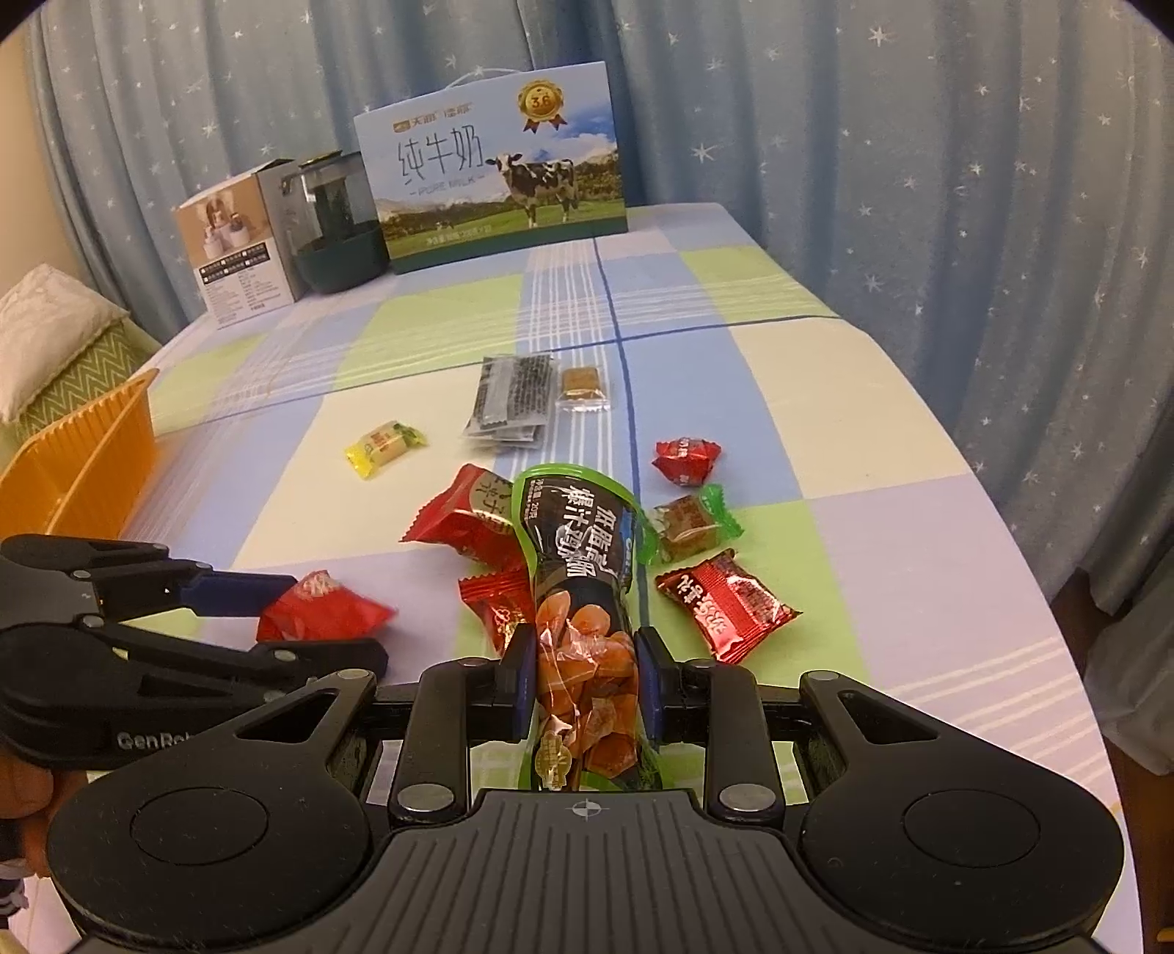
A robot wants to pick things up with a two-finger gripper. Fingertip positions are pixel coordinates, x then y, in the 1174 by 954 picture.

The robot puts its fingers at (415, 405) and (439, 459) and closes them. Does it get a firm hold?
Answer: No

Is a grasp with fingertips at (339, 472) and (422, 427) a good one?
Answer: No

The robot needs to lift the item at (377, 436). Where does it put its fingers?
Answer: [[377, 420], [390, 482]]

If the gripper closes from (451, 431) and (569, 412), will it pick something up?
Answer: Yes

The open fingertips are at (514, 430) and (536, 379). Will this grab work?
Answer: No

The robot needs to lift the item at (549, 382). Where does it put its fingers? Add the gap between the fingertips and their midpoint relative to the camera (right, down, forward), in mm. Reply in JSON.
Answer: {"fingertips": [[468, 407], [609, 399]], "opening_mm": 84, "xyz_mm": [-28, -60, 310]}

